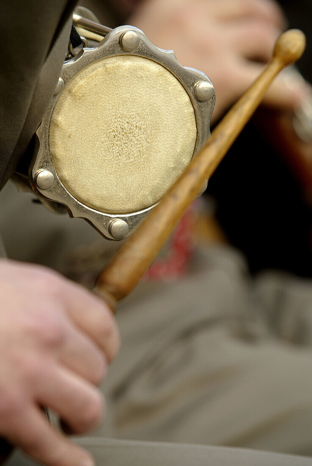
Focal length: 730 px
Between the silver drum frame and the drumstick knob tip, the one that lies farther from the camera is the drumstick knob tip.
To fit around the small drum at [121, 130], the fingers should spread 9.2cm.
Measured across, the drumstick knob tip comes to 1.6cm.
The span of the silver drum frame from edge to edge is 8.9cm.
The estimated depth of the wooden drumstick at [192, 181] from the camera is 34.6cm.
